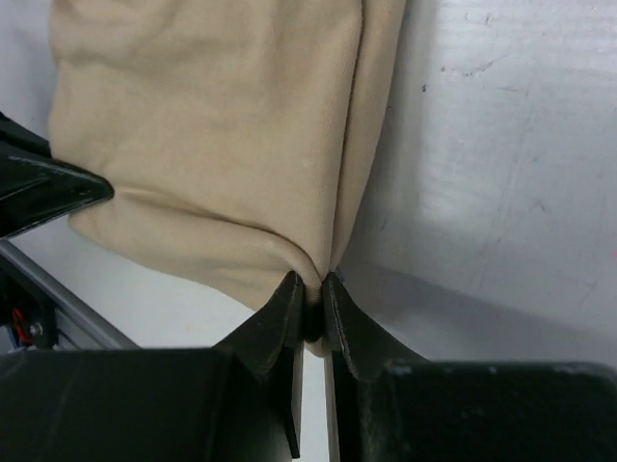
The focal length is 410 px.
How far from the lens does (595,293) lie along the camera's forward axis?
0.117 meters

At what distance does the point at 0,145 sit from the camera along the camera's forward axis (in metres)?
0.243

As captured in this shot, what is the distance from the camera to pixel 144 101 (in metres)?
0.216

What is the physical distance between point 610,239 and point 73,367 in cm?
13.1

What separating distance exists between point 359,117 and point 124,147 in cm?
15.6

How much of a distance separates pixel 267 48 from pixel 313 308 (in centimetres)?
9.9

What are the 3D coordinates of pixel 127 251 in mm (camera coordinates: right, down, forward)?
(-110, 13, 249)

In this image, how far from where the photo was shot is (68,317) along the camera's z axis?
0.388m

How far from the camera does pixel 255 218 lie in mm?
175

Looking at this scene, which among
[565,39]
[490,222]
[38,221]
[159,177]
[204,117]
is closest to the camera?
[565,39]

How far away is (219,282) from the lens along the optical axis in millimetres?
204

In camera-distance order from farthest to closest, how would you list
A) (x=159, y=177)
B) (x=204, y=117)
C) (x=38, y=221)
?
(x=38, y=221)
(x=159, y=177)
(x=204, y=117)

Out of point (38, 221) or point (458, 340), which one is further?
point (38, 221)

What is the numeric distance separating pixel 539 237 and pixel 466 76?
0.055m

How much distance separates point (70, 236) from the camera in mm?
348

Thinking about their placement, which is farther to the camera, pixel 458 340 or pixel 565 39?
pixel 458 340

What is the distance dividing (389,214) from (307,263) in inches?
1.43

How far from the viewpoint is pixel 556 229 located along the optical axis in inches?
4.73

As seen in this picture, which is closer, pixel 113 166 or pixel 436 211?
pixel 436 211

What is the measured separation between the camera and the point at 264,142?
0.170 metres

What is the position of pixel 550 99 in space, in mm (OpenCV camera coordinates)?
(69, -38, 114)

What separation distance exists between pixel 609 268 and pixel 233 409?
11.9cm

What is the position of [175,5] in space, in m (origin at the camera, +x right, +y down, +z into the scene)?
(-0.058, -0.098, 0.178)
